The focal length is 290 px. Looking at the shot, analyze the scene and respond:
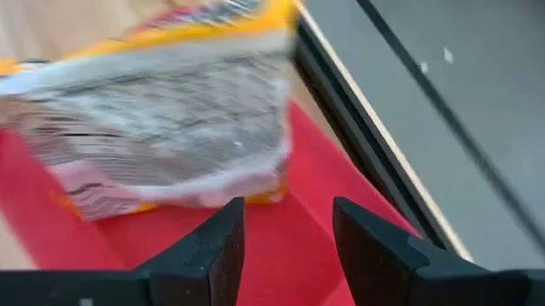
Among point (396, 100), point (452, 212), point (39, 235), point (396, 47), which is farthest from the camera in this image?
point (396, 47)

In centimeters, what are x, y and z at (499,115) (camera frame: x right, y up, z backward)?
(103.0, 17.1, -135.7)

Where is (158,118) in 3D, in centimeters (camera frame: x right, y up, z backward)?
(-4.5, 1.4, -11.6)

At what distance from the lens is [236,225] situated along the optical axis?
3.30 inches

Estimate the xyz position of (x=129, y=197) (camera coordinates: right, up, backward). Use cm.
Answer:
(-7.8, -2.5, -15.9)

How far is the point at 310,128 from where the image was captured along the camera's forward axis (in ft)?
0.717

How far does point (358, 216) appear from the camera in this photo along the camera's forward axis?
8.9cm

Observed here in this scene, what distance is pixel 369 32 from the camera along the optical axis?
130.4 cm

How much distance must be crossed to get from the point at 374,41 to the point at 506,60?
75.8cm

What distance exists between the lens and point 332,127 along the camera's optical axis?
0.222m

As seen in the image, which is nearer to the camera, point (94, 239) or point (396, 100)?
point (94, 239)

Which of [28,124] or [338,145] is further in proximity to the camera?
[338,145]

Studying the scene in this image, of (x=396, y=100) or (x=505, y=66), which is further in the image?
(x=505, y=66)

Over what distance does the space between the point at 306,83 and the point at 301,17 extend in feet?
0.196

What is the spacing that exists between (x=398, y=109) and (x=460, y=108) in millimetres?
388

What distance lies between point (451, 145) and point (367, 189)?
1127mm

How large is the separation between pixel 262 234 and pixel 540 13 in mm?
2251

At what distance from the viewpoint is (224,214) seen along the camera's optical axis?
0.289ft

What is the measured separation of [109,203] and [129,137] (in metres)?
0.063

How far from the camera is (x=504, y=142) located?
1231 mm

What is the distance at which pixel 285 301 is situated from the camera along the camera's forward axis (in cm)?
17.5

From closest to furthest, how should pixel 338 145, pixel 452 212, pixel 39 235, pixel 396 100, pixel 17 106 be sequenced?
pixel 17 106 < pixel 39 235 < pixel 338 145 < pixel 452 212 < pixel 396 100

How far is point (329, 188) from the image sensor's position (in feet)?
0.672
